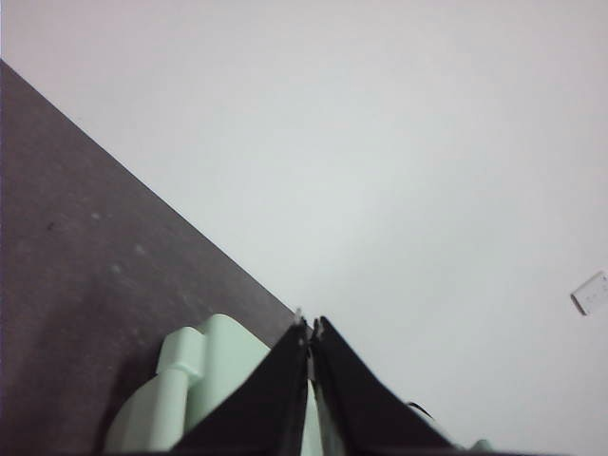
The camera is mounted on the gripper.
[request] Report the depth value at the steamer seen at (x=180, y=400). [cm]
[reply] 27.4 cm
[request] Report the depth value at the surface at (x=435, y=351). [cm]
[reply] 96.2 cm
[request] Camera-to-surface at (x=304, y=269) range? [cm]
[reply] 81.2 cm
